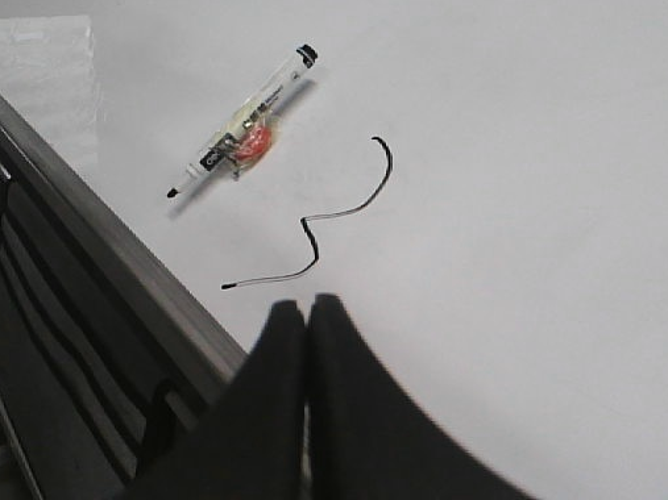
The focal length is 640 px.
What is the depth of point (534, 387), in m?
0.277
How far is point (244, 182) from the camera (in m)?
0.424
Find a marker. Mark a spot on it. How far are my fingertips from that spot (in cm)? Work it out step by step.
Where the fingertips would meet: pixel (313, 345), depth ≈ 11.7 cm
Marker: pixel (285, 78), depth ≈ 42.8 cm
Forward = object depth - fingertip depth = 42.8 - 11.7 = 31.1 cm
Right of the fingertips ≈ -1.7 cm
Down from the fingertips ≈ -9.3 cm
Straight-line distance = sqrt(forward^2 + right^2 + down^2) = sqrt(31.1^2 + (-1.7)^2 + (-9.3)^2) = 32.5 cm
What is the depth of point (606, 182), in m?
0.315
